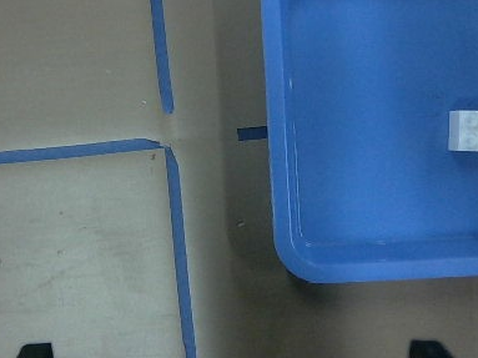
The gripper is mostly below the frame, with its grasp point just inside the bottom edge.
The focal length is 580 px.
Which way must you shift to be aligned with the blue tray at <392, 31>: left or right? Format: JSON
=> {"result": "right"}
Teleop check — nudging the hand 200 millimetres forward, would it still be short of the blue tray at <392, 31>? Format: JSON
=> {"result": true}
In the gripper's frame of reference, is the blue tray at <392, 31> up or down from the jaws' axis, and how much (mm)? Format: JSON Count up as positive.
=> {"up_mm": 110}
